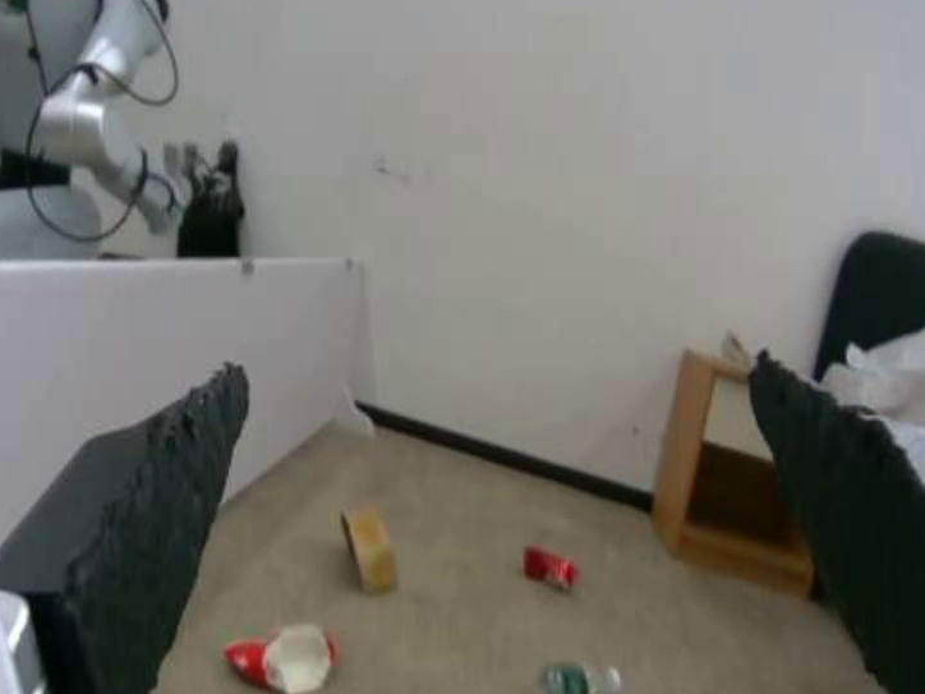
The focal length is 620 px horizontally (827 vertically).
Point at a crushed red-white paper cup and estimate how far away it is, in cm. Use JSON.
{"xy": [291, 662], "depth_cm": 93.2}
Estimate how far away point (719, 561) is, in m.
1.781
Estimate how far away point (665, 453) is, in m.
2.022
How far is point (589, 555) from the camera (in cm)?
165.1
